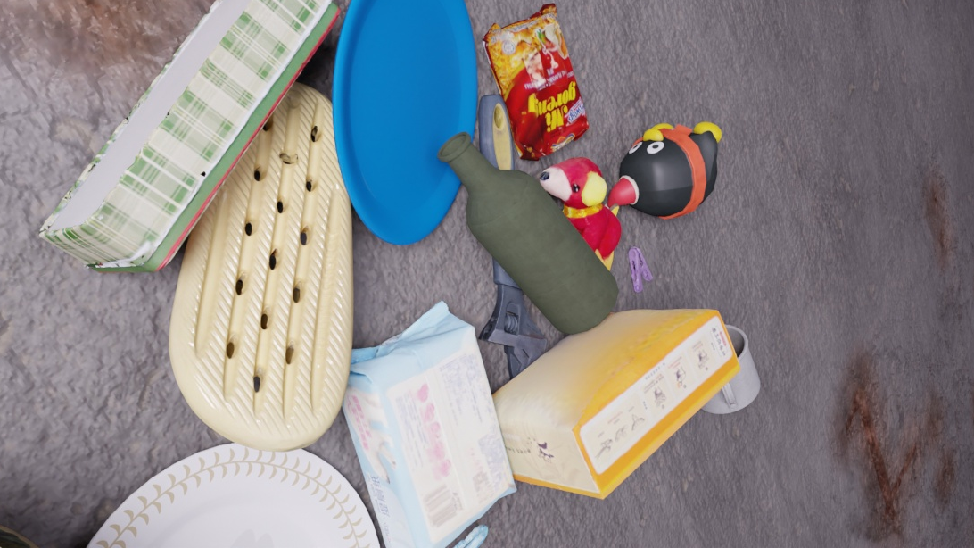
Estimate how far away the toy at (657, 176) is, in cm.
86.5
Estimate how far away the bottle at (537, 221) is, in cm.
70.1
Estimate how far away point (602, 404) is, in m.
0.678
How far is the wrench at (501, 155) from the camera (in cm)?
74.9
